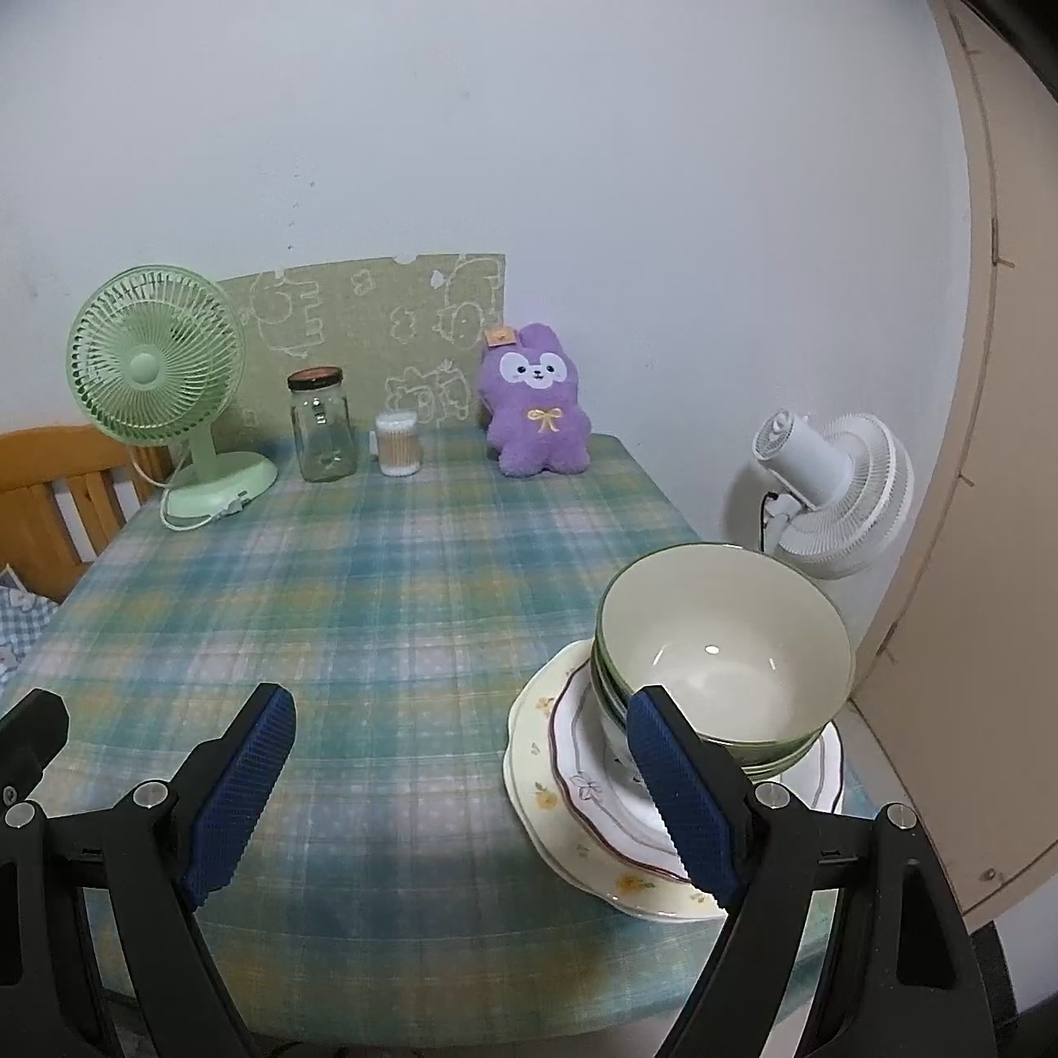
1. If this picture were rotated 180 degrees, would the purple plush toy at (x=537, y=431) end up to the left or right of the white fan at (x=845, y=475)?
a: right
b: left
a
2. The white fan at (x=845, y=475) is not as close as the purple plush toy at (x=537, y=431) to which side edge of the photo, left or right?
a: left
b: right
a
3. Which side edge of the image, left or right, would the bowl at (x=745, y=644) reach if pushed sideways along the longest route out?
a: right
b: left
b
